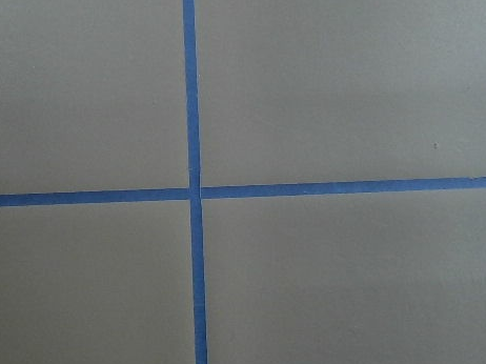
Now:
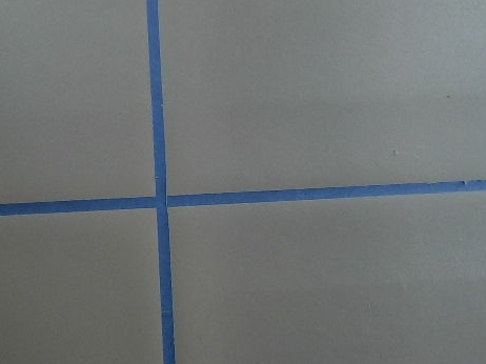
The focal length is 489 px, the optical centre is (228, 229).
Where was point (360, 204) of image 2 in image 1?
[399, 199]
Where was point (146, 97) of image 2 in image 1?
[181, 87]
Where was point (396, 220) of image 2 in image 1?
[436, 215]
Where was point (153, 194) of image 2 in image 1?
[186, 185]
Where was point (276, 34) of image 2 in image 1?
[314, 22]
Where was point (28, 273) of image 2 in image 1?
[61, 263]
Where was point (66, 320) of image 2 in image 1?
[98, 311]
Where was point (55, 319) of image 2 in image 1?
[87, 310]
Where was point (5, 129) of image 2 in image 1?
[39, 119]
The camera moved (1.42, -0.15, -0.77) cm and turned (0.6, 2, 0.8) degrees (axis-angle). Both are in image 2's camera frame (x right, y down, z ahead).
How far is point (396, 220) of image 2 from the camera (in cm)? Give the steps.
Match in image 1: (436, 215)
Lens distortion: small
Without the rotation = (436, 215) rotated by (-0.6, -2, -0.8) degrees = (416, 218)
Parallax in x = 416 - 396 = 20 px
Pixels from centre = 416 - 228 = 188 px
Depth = (focal length * move right - pixels from centre * move ahead) / parallax = (489 * 1.42 - 188 * (-0.77)) / 20 = (694.38 - (-144.76)) / 20 = 839.14 / 20 = 42.0 cm
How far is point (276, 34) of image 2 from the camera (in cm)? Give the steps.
Match in image 1: (314, 22)
Lens distortion: small
Without the rotation = (314, 22) rotated by (-0.6, -2, -0.8) degrees = (293, 28)
Parallax in x = 293 - 276 = 17 px
Pixels from centre = 293 - 228 = 65 px
Depth = (focal length * move right - pixels from centre * move ahead) / parallax = (489 * 1.42 - 65 * (-0.77)) / 17 = (694.38 - (-50.05)) / 17 = 744.43 / 17 = 43.8 cm
